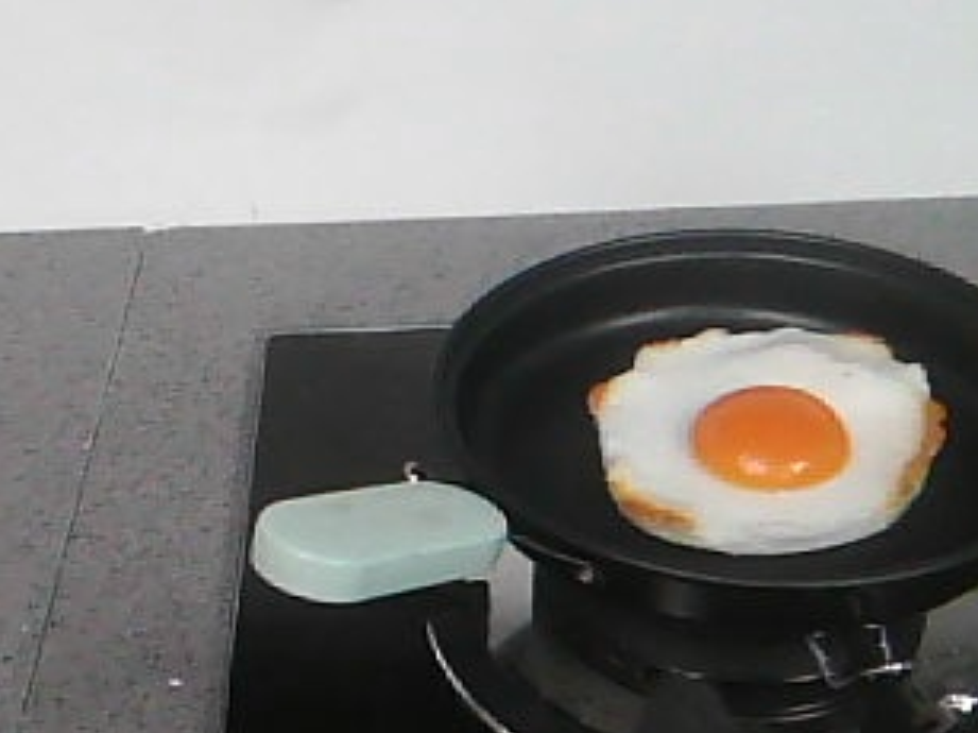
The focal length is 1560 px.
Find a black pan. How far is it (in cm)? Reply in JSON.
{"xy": [565, 326], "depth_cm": 46.8}
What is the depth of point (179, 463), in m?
0.557
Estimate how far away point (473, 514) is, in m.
0.351
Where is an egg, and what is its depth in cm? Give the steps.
Location: (750, 444)
Edges: (600, 441), (941, 441)
Size in pixels = 941 - 600 = 341 px
Physical size ~ 8.8 cm
Depth = focal length * physical size / size in pixels = 1560 * 8.8 / 341 = 40.3 cm
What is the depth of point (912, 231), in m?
0.663
